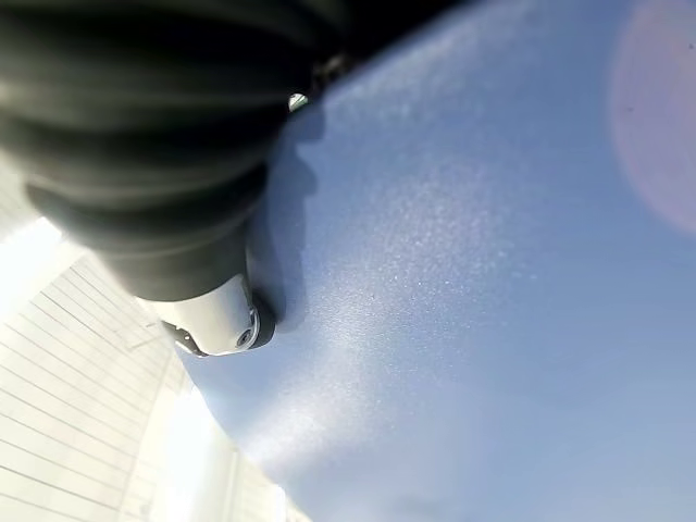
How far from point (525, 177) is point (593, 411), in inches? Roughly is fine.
3 inches

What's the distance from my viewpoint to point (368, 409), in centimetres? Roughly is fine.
13 centimetres

